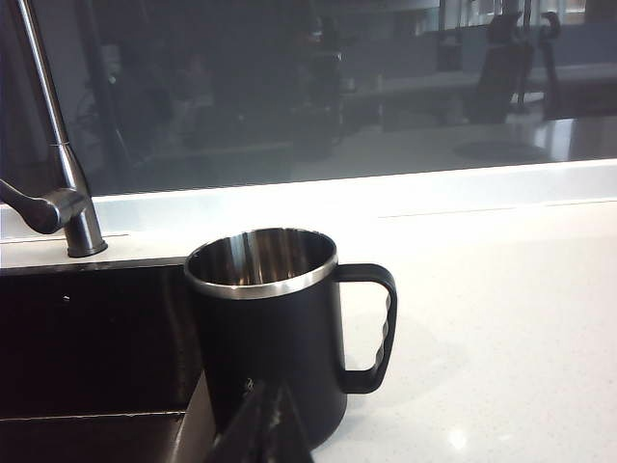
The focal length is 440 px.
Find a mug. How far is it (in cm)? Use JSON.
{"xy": [275, 323], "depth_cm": 20.6}
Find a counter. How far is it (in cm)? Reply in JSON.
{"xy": [501, 319], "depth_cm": 35.6}
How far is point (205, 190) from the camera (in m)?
0.622
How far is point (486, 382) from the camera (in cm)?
28.8
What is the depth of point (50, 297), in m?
0.503
